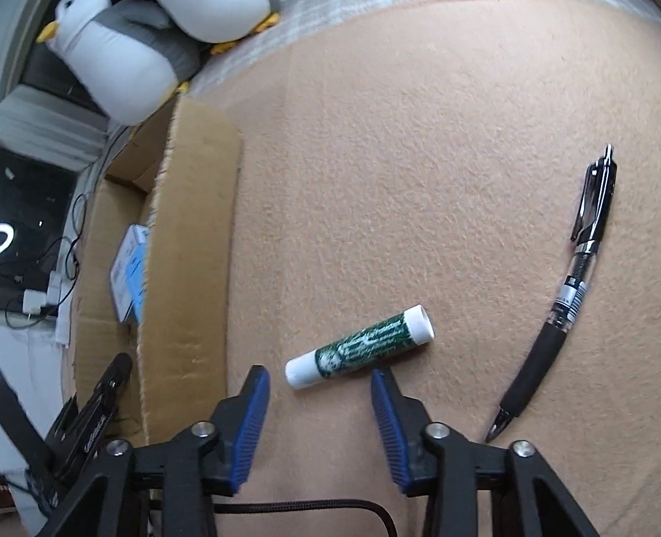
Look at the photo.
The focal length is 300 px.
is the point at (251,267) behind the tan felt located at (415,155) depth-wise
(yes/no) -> yes
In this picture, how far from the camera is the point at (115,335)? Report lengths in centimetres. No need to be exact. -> 23 centimetres
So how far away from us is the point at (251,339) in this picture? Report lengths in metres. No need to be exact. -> 0.17 metres
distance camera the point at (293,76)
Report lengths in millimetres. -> 204 millimetres
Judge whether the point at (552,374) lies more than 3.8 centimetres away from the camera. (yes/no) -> yes
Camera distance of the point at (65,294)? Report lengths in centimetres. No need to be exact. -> 40 centimetres
